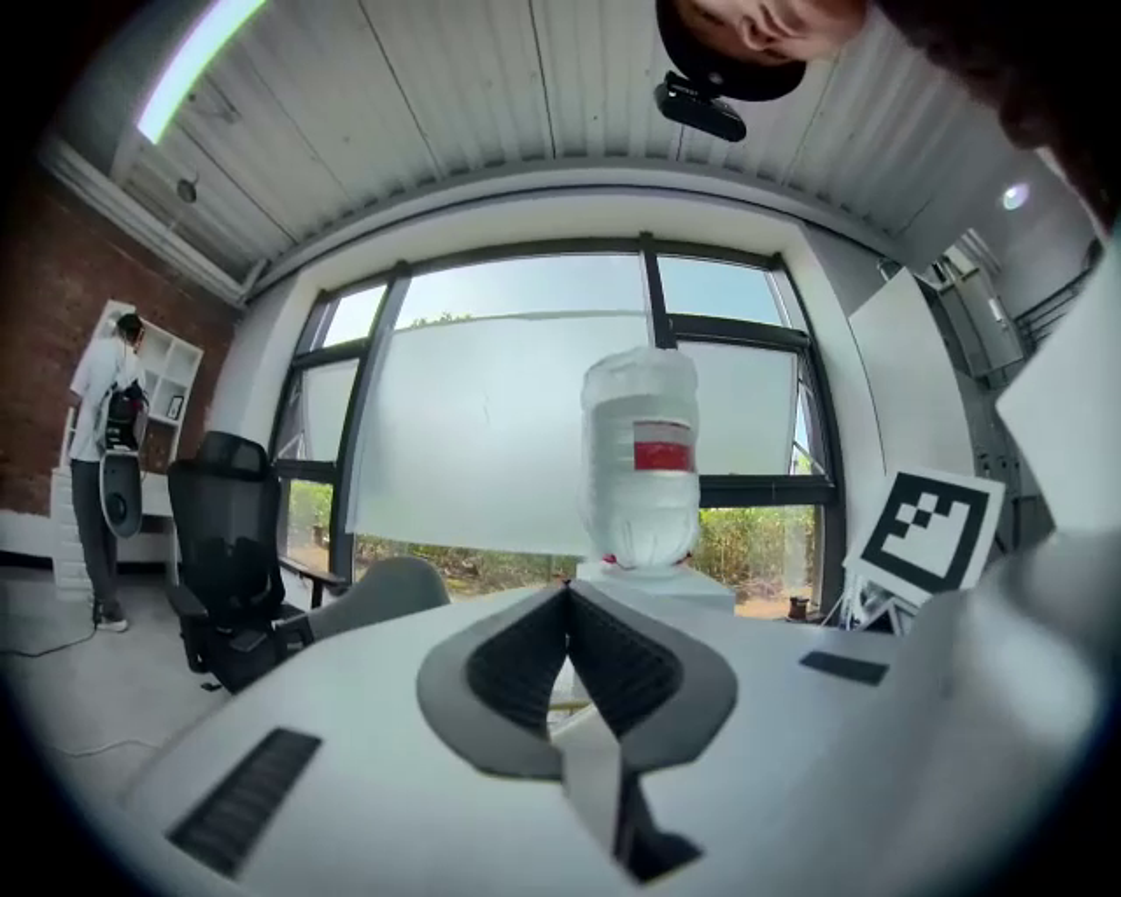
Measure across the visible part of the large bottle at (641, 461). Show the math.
Physical size ≈ 23.2 cm
Endpoints: (583, 463), (693, 461)
Size in pixels = √((693 - 583)² + (463 - 461)²) = 110 px
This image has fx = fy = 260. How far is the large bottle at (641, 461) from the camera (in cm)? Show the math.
Depth = focal length × physical size / size in pixels = 260 × 23.2 / 110 = 54.8 cm
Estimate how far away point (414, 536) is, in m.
1.225
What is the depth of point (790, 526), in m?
1.058
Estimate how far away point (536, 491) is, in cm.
118.6
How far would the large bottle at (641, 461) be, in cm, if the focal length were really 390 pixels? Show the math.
Depth = focal length × physical size / size in pixels = 390 × 23.2 / 110 = 82.3 cm
